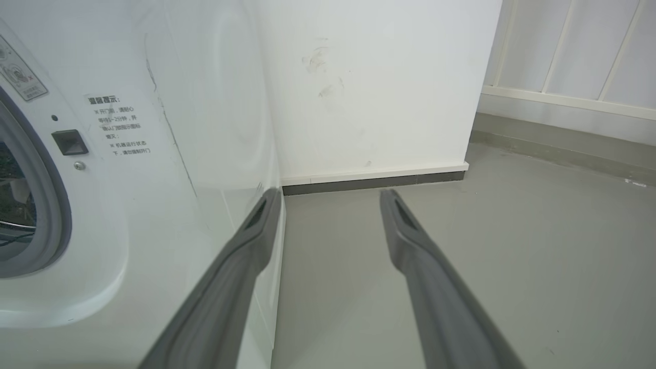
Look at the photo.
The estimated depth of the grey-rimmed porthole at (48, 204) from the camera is 24.2 centimeters.
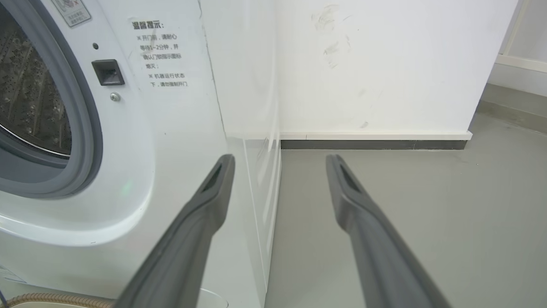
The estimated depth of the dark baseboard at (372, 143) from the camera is 88.7 centimeters.
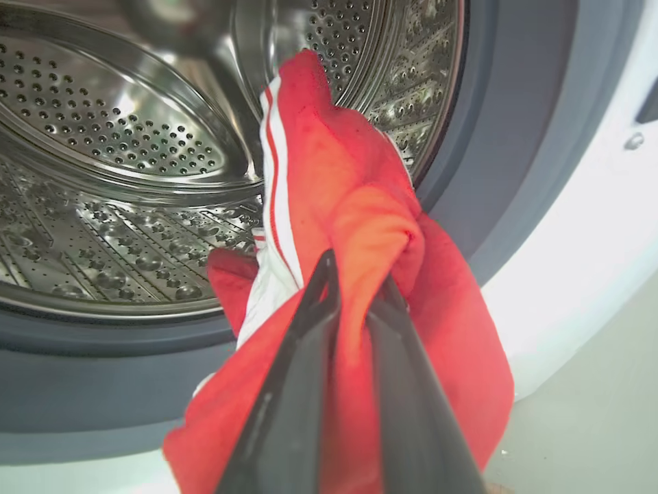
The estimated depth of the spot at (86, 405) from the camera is 18.6 centimeters.
